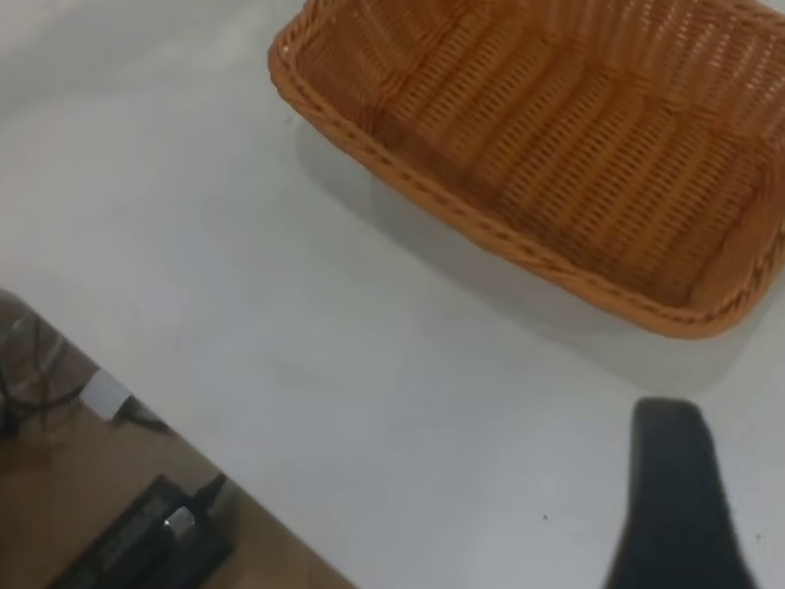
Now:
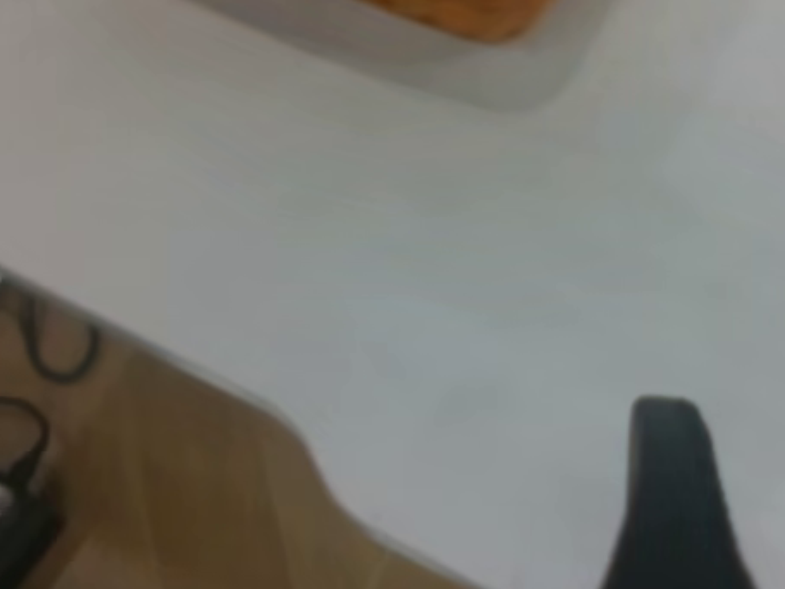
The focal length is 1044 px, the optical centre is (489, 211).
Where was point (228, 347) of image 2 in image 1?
[395, 585]
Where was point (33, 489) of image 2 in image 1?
[211, 515]
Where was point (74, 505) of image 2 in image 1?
[243, 535]
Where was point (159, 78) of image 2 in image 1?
[370, 319]
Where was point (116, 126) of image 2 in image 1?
[331, 360]
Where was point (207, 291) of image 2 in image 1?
[385, 530]
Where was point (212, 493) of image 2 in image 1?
hidden
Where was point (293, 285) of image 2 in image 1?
[456, 536]
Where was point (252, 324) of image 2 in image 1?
[417, 568]
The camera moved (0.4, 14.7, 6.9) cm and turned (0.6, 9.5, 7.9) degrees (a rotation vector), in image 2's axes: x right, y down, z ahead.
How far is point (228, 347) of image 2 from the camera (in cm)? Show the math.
In image 1: (395, 585)
Lens distortion: small
With the camera's turn undone = (395, 585) rotated by (-0.6, -9.5, -7.9) degrees = (272, 629)
Disparity in y = 629 - 347 = 282 px
Pixels from centre = 629 - 211 = 418 px
Depth = (focal length · move down - pixels from centre · move ahead) / disparity = (1044 · 14.7 - 418 · 6.9) / 282 = (15346.8 - 2884.2) / 282 = 12462.6 / 282 = 44.2 cm
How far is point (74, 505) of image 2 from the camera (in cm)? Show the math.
In image 1: (243, 535)
Lens distortion: small
With the camera's turn undone = (243, 535) rotated by (-0.6, -9.5, -7.9) degrees = (102, 609)
Disparity in y = 609 - 505 = 104 px
Pixels from centre = 609 - 211 = 398 px
Depth = (focal length · move down - pixels from centre · move ahead) / disparity = (1044 · 14.7 - 398 · 6.9) / 104 = (15346.8 - 2746.2) / 104 = 12600.6 / 104 = 121.2 cm
